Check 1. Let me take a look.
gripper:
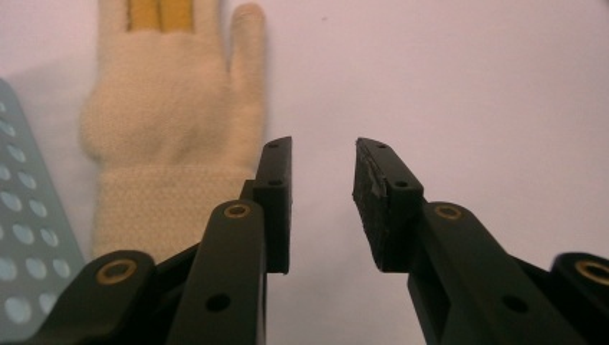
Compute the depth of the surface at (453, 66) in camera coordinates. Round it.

22 centimeters

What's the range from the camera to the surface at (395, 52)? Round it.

21 centimeters

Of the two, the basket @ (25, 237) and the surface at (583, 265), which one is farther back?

The basket @ (25, 237)

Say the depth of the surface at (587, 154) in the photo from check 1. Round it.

21 centimeters

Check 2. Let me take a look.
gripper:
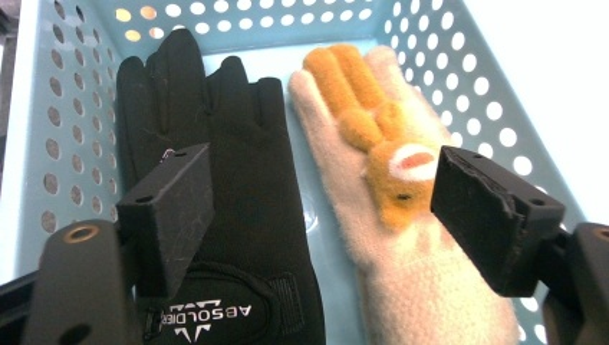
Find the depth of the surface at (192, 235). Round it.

9 centimeters

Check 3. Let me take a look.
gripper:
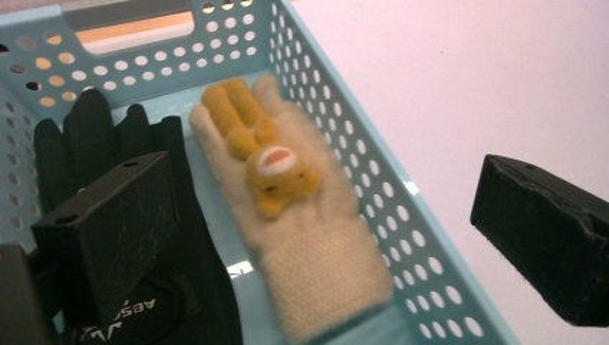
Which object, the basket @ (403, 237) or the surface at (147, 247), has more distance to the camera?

The basket @ (403, 237)

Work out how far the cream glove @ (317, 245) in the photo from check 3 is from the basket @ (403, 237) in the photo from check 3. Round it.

5 centimeters

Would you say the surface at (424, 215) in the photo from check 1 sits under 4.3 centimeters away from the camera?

No

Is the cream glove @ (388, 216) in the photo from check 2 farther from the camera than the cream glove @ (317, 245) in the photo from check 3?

No

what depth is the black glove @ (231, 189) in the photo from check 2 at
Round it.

16 centimeters

